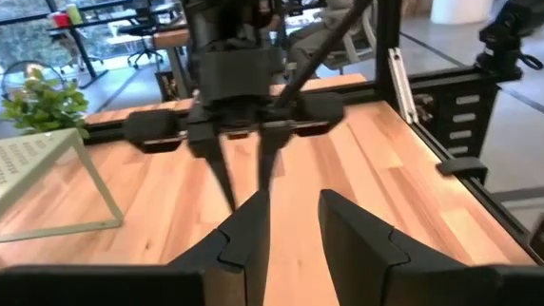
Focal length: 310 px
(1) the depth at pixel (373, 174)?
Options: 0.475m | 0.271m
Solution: 0.475m
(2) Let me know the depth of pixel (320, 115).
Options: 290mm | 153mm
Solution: 290mm
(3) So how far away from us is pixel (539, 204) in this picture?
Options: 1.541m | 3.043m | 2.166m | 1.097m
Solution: 1.541m
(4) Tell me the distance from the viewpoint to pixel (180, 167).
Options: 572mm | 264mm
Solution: 572mm
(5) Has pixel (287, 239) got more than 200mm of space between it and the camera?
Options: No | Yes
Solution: Yes
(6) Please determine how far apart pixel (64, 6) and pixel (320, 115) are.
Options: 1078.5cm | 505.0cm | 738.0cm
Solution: 505.0cm
